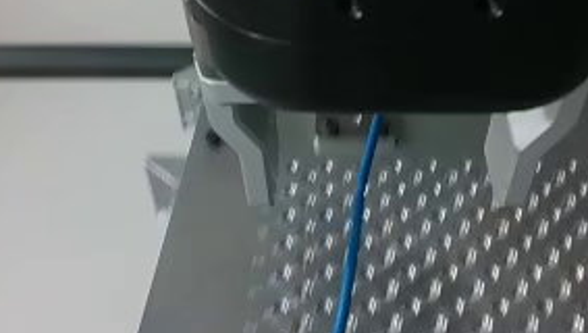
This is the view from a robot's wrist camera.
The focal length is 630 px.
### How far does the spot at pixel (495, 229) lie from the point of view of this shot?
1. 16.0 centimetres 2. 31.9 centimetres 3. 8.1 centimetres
2.

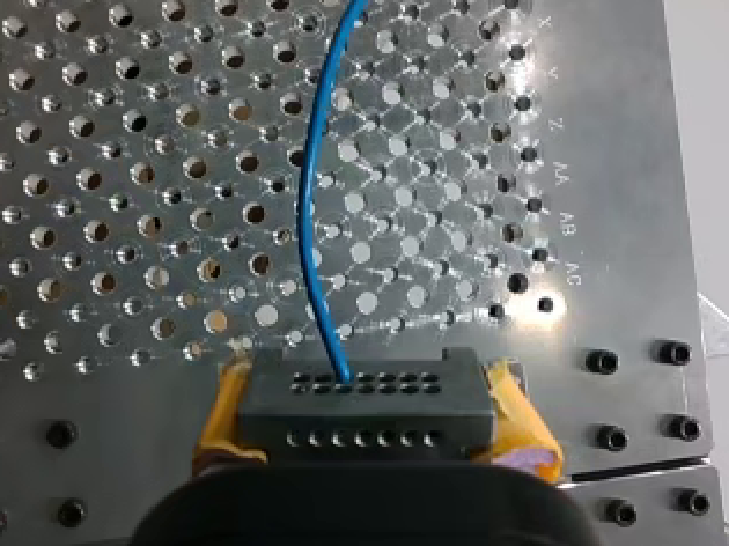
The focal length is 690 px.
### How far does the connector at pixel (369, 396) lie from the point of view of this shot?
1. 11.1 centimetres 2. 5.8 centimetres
1.

